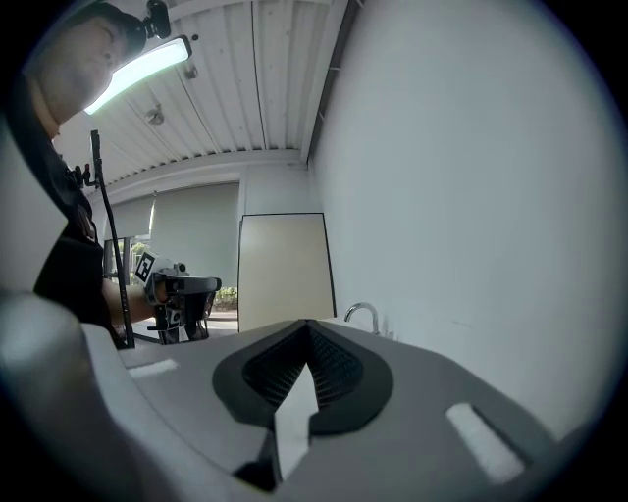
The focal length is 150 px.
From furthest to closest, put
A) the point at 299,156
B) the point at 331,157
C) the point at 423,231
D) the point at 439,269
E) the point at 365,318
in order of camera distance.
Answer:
the point at 299,156 → the point at 331,157 → the point at 365,318 → the point at 423,231 → the point at 439,269

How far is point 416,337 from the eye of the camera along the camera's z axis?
422mm

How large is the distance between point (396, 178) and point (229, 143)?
225.2cm

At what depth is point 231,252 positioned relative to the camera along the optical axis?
6.492 ft

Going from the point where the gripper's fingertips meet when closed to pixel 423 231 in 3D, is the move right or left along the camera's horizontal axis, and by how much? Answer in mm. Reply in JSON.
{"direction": "right", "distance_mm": 373}

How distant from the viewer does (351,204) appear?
93.5 cm

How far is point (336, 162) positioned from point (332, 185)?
0.707 feet

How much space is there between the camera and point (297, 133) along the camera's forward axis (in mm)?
1707

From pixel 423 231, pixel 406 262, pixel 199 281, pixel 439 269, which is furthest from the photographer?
pixel 406 262

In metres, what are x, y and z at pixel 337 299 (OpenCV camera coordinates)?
(0.237, 0.482, 1.314)

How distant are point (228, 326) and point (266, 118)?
2.745m

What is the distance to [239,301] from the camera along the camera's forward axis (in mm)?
1250

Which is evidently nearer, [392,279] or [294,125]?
[392,279]

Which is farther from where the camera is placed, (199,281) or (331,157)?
(331,157)

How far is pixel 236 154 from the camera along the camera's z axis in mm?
1875

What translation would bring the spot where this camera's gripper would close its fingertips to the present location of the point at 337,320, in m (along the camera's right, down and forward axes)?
(0.199, 0.490, 0.925)

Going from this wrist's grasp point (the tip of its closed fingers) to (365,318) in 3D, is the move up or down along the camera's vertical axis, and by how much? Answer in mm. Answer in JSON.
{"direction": "down", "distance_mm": 369}

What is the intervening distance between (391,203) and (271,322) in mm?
1289

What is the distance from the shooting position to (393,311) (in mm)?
563

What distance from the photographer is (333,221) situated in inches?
52.45

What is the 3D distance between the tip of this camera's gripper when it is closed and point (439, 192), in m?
0.494

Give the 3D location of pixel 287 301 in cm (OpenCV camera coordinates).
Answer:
(-22.4, 49.7, 130.5)

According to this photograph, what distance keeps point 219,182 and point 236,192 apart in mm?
374

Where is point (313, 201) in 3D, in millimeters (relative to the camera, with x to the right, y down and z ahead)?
(29, -627, 1964)

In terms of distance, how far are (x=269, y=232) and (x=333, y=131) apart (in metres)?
1.156

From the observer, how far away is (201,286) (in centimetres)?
21.2

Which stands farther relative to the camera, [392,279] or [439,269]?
[392,279]
